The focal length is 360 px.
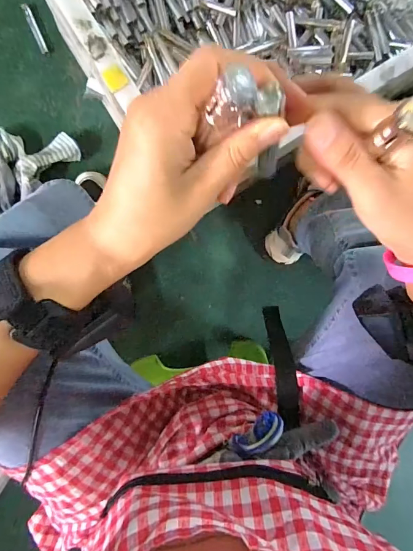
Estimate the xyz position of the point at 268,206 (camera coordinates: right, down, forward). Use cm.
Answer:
(13.0, -14.4, 76.2)

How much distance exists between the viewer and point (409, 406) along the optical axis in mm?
360

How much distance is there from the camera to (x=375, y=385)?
359 millimetres

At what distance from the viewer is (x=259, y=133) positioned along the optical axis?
18.1 centimetres

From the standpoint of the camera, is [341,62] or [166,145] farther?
[341,62]

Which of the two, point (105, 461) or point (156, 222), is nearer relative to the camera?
point (156, 222)

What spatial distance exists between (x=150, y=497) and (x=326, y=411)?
221mm

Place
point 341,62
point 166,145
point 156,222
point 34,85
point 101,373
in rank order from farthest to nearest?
point 34,85
point 341,62
point 101,373
point 156,222
point 166,145

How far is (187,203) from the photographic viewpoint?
0.196 metres

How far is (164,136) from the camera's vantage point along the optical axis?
169 mm

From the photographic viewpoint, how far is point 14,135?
27.42 inches

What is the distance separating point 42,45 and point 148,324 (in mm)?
574

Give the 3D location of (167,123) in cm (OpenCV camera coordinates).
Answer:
(-1.8, -6.8, 16.6)

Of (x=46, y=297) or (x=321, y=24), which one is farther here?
(x=321, y=24)

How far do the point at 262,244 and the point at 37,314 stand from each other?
0.599 m

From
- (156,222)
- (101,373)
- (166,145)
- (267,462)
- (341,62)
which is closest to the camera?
(166,145)

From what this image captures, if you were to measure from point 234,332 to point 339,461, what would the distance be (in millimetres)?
375

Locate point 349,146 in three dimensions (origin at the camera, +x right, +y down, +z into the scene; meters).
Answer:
(0.076, -0.068, 0.193)

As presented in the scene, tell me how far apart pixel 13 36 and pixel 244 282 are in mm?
651

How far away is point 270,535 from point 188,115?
271mm

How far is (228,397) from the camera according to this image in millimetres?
425

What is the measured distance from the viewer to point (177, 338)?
77.0cm

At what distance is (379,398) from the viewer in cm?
36.2
